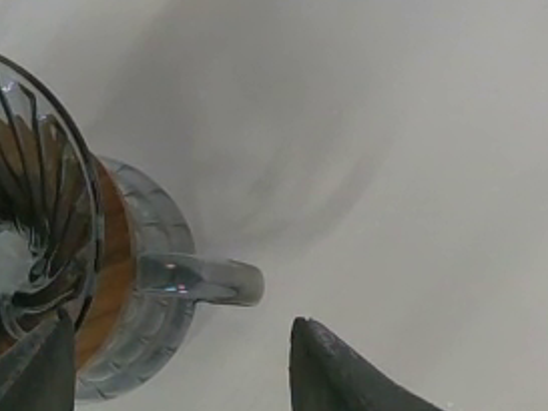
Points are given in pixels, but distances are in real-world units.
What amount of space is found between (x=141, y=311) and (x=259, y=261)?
0.067 m

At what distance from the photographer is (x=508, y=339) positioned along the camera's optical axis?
34.8cm

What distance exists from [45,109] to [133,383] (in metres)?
0.169

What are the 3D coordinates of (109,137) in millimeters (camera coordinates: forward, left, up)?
(368, 78, 32)

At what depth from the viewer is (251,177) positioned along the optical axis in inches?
14.27

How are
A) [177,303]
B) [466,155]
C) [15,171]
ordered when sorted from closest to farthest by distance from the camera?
1. [15,171]
2. [177,303]
3. [466,155]

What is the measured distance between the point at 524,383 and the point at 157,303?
0.528 feet

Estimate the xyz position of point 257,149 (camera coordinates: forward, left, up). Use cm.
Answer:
(36.5, 0.8, 2.6)

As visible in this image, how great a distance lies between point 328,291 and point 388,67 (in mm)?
106

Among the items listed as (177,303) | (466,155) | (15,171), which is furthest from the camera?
(466,155)

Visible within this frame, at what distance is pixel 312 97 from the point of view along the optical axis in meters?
0.368

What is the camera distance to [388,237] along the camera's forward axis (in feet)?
1.170

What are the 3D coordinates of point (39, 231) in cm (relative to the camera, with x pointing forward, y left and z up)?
(26.6, 8.2, -0.9)

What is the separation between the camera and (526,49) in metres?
0.369

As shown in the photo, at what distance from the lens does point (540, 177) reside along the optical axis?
1.179ft

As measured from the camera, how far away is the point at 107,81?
14.65 inches

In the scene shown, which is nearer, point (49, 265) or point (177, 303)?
point (49, 265)

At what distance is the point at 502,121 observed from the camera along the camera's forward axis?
36.4 centimetres

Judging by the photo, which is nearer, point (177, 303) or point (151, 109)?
point (177, 303)

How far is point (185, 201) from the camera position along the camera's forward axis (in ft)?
1.187

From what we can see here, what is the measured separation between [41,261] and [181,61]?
0.143 metres

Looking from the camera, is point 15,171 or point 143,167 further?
point 143,167

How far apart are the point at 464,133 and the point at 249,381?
5.77 inches
